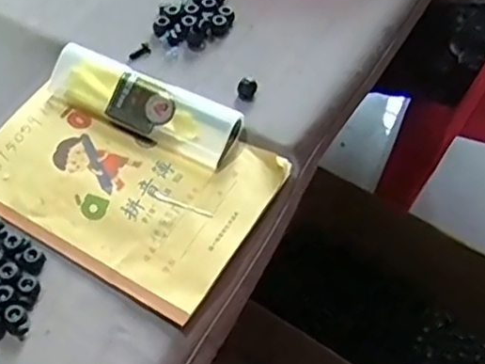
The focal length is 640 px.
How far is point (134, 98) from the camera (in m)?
0.477
